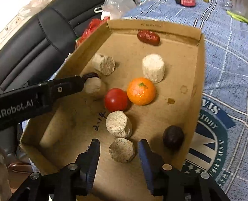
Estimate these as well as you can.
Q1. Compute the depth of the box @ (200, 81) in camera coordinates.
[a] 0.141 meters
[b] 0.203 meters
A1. [a] 0.141 meters

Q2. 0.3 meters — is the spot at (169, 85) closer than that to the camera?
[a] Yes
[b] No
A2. [a] Yes

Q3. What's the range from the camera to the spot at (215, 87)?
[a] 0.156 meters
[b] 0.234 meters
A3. [a] 0.156 meters

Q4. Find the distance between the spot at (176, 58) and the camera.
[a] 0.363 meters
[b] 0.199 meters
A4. [b] 0.199 meters

